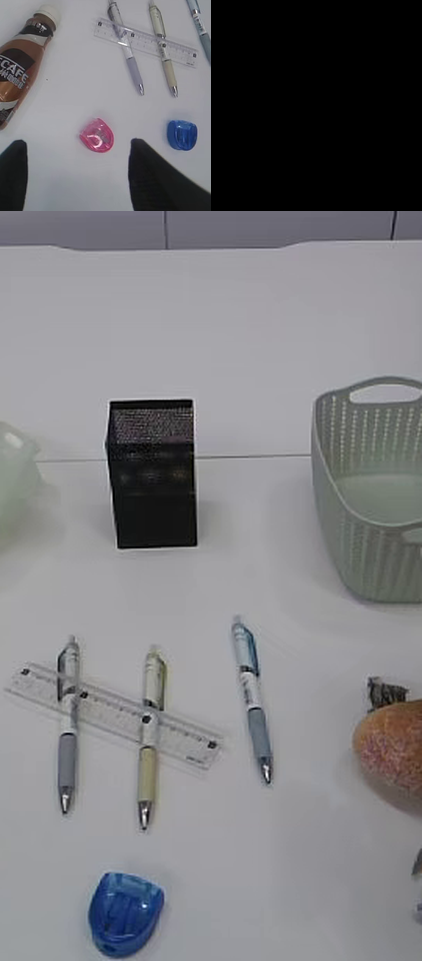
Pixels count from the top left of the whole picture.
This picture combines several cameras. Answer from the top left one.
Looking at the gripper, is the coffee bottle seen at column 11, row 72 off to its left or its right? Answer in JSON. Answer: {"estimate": "left"}
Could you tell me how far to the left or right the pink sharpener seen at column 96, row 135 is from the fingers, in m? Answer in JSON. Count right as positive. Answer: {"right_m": 0.025}
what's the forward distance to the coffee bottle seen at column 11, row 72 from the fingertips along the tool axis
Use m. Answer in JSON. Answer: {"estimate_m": 0.172}
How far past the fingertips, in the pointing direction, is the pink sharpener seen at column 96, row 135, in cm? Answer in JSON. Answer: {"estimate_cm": 19.6}
